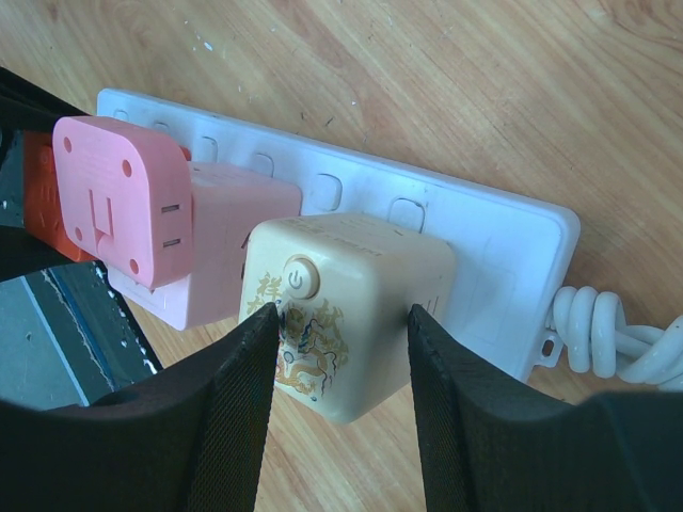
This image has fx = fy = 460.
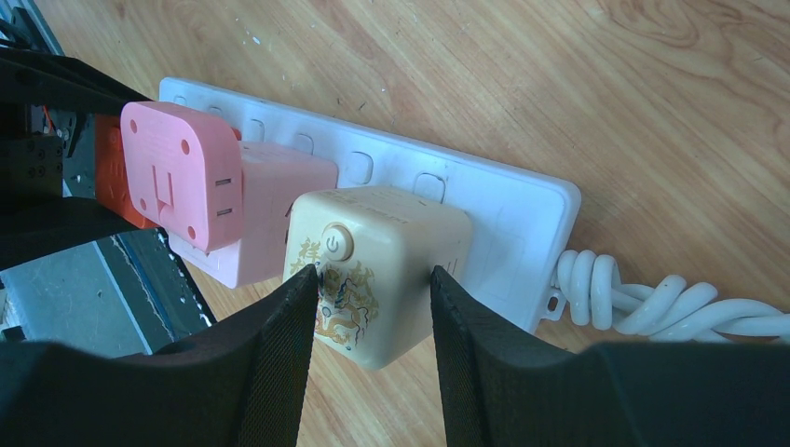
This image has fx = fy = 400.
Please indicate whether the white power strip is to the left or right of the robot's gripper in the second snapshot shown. right
